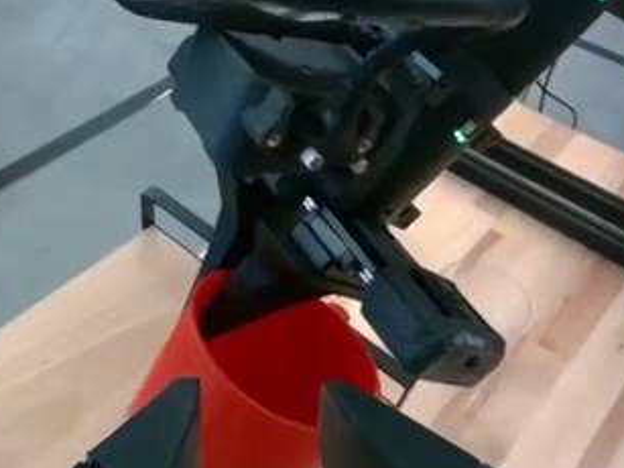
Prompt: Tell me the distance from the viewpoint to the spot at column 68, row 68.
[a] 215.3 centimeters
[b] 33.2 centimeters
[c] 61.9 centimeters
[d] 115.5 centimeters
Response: a

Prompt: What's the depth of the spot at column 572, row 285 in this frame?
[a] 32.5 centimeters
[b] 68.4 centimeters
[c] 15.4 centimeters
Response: b

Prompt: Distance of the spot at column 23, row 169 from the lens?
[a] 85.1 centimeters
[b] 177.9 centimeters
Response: b

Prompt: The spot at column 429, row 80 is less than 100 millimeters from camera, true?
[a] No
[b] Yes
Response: a

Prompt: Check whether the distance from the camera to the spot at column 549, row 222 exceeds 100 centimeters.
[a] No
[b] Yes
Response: a

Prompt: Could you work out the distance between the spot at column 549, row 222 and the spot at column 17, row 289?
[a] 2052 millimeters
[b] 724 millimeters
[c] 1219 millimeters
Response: c

